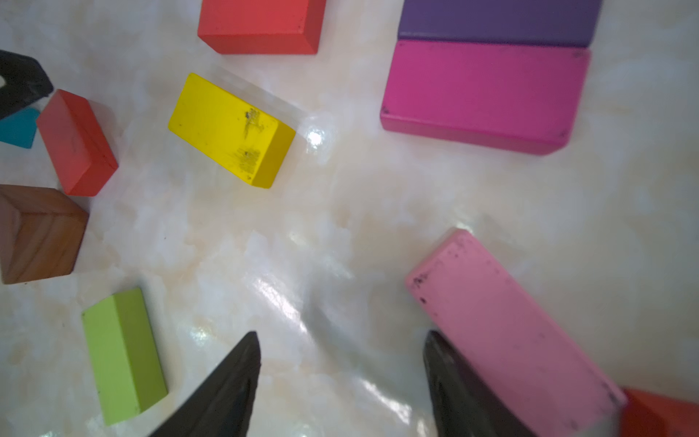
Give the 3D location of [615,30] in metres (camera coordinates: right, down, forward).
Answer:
(0.095, -0.057, 0.084)

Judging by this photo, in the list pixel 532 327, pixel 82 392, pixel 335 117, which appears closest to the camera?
pixel 532 327

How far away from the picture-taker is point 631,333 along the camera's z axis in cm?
8.0

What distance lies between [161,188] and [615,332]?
0.21m

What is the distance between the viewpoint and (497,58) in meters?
0.08

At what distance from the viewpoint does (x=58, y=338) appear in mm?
169

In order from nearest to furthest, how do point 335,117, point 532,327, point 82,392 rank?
1. point 532,327
2. point 335,117
3. point 82,392

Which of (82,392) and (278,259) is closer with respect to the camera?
(278,259)

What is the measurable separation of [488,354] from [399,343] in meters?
0.03

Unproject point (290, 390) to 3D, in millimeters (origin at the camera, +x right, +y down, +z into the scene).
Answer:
(-24, 80, 116)

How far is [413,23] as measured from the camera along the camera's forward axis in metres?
0.09

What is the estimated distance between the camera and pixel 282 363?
0.384 ft

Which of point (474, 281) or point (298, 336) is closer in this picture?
point (474, 281)

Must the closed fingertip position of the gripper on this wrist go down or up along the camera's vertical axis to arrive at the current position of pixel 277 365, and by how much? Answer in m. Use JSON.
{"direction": "down", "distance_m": 0.019}

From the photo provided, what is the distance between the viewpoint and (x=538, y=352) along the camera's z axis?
7.5 cm

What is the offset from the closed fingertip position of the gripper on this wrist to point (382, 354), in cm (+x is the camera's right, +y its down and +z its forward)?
(1.7, 0.6, 0.8)

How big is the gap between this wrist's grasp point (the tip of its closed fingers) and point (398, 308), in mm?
27

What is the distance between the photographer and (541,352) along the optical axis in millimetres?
75

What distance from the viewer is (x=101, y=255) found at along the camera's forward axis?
0.16 meters

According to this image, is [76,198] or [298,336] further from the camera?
[76,198]

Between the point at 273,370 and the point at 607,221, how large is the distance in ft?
0.48

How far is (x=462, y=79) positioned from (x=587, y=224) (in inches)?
2.50

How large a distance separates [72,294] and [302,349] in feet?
0.57

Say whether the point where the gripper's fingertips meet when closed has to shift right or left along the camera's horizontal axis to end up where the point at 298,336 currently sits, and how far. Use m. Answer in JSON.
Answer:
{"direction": "left", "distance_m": 0.021}

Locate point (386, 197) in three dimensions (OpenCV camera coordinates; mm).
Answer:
(19, -5, 105)

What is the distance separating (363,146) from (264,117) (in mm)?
45

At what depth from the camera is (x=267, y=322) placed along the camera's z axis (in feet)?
0.40
